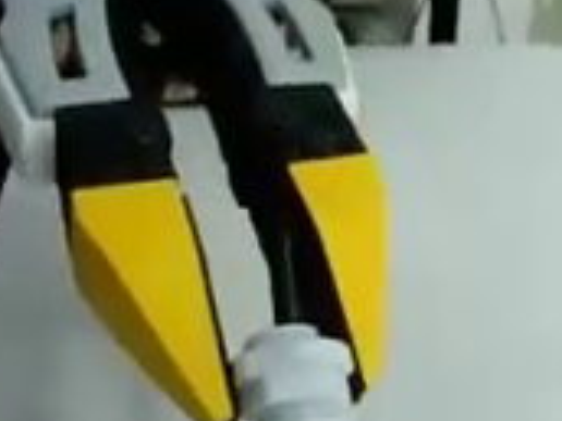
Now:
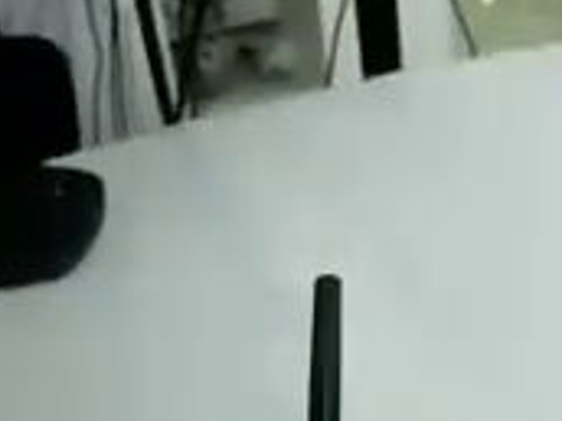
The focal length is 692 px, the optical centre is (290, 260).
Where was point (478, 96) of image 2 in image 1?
[483, 65]
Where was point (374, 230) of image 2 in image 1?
[401, 112]
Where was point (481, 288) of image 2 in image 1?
[446, 141]
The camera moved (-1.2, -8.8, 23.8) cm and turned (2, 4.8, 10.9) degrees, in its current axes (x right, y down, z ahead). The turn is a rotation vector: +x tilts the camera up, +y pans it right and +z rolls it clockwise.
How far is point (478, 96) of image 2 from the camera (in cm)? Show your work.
In image 1: (483, 65)
Lens distortion: too large to triangulate
Estimated depth ≈ 34.5 cm
